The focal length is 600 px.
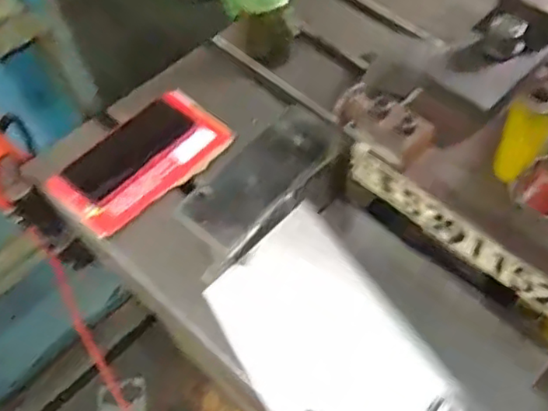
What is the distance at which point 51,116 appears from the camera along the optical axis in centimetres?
117.8

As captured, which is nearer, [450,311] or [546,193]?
[546,193]

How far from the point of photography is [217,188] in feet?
1.892

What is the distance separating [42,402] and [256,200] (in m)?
1.297

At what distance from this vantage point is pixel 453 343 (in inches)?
25.73

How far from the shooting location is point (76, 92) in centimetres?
118.8

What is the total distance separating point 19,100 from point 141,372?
87.9cm

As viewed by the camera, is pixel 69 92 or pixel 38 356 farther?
pixel 38 356

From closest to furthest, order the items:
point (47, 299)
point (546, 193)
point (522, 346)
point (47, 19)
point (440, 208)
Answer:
point (546, 193), point (440, 208), point (522, 346), point (47, 19), point (47, 299)

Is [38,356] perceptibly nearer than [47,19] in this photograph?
No

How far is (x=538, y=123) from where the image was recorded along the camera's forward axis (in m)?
0.478

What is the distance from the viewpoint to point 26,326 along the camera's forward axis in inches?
57.21

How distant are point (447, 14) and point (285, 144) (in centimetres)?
50.6

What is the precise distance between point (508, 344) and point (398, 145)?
0.265 m

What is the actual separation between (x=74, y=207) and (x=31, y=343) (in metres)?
0.869

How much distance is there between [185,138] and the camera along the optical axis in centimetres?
77.8

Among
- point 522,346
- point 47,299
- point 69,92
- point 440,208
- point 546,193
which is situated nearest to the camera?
point 546,193

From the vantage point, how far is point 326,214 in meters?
0.640

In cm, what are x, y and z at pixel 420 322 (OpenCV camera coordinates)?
(16.9, 13.5, 66.5)

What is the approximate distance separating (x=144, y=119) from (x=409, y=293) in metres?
0.397

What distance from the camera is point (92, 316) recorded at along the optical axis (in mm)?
1617

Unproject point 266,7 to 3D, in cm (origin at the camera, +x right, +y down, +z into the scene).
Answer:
(-0.4, -24.8, 79.3)

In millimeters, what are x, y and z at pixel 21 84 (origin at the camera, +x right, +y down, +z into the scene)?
(-402, -193, 1077)
